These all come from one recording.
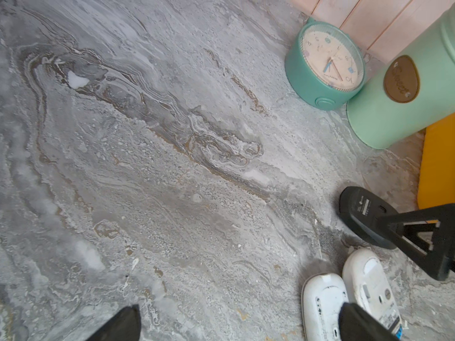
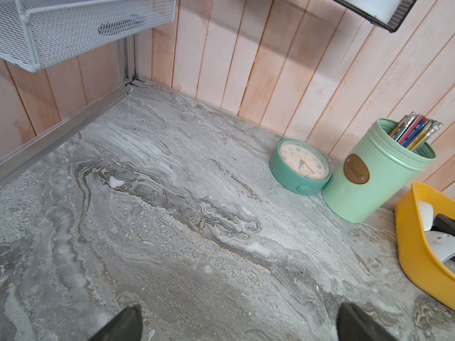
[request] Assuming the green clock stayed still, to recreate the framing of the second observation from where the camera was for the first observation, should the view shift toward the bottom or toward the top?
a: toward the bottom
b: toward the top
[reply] b: toward the top
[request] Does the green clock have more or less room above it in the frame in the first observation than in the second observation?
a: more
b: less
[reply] b: less
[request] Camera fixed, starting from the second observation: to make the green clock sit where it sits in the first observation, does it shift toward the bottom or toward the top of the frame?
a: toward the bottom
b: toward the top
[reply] b: toward the top
